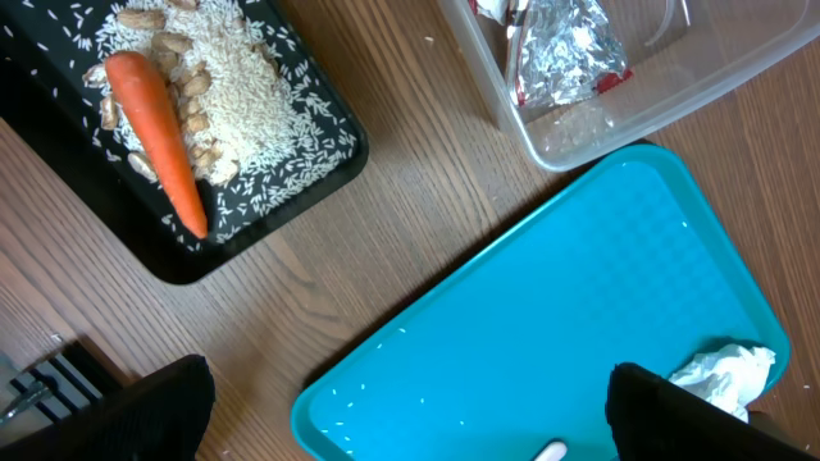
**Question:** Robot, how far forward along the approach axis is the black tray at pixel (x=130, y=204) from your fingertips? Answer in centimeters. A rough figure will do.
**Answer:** About 22 cm.

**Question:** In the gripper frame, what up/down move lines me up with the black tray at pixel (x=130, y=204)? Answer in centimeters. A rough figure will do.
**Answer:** For the arm to point straight at the black tray at pixel (x=130, y=204), its up/down shift in the gripper frame is 5 cm down.

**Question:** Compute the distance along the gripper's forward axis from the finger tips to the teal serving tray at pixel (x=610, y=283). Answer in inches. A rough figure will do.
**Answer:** Approx. 10 in.

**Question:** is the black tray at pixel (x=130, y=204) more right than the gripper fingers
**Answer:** no

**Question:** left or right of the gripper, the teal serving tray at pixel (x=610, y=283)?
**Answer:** Right, that's it.

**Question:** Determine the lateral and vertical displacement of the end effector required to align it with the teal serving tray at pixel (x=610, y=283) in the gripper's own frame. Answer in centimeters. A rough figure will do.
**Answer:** Move 18 cm to the right and 13 cm down.

